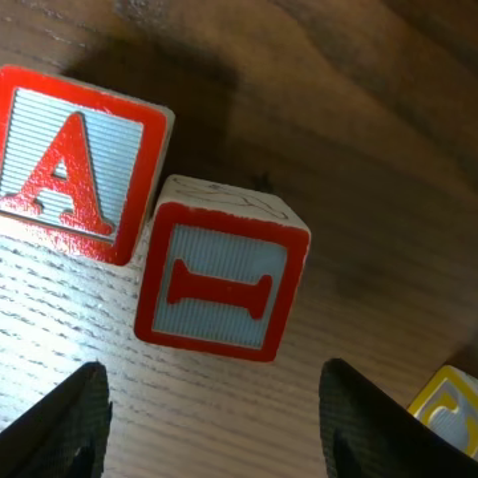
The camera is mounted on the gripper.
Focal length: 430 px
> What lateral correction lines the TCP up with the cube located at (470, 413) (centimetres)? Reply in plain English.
The side offset from the fingertips to the cube located at (470, 413) works out to 6.8 cm to the right.
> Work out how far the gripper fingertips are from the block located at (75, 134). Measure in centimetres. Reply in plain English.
The separation between the fingertips and the block located at (75, 134) measures 6.1 cm.
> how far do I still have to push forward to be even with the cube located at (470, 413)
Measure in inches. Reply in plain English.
Only counting the approach direction, the cube located at (470, 413) is forward of the fingertip plane by 0.4 in.
